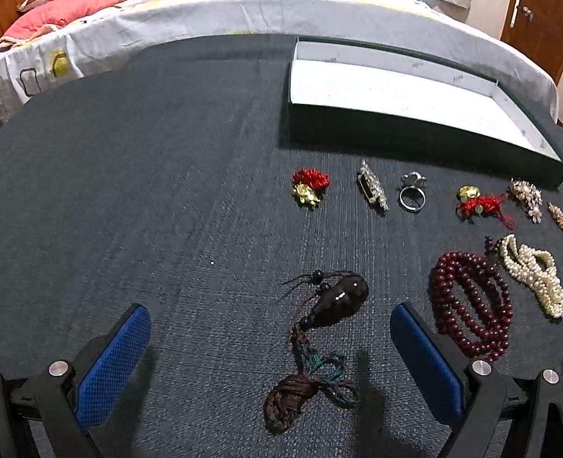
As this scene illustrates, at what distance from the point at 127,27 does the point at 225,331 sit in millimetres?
723

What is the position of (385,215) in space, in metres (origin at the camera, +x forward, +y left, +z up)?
(0.180, -0.068, 0.009)

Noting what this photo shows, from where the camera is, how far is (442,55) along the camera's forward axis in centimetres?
46.8

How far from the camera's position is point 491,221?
18.1 cm

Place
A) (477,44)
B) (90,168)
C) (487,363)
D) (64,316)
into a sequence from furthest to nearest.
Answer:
(477,44), (90,168), (64,316), (487,363)

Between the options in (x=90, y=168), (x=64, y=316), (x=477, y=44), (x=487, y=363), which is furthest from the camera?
(x=477, y=44)

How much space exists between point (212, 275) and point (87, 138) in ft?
0.697

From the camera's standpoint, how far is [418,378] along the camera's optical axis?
0.082 meters

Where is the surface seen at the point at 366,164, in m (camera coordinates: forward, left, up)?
(0.196, -0.061, 0.045)

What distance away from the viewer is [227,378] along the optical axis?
0.118 metres

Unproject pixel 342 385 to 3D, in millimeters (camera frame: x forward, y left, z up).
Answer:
(115, -28, -71)

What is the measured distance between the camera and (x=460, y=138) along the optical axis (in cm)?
19.8

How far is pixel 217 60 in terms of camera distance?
0.364 metres

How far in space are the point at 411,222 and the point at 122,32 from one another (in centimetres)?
73.2

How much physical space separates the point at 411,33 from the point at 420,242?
53.6cm

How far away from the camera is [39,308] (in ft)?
0.416

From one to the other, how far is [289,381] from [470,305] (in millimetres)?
114

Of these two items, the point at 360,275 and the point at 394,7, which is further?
the point at 394,7

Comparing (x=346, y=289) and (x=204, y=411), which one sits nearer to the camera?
(x=204, y=411)

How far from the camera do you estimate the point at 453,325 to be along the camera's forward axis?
0.408ft

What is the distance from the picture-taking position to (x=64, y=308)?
13.0 cm

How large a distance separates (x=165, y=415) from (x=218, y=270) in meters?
0.081

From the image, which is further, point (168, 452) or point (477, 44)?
point (477, 44)
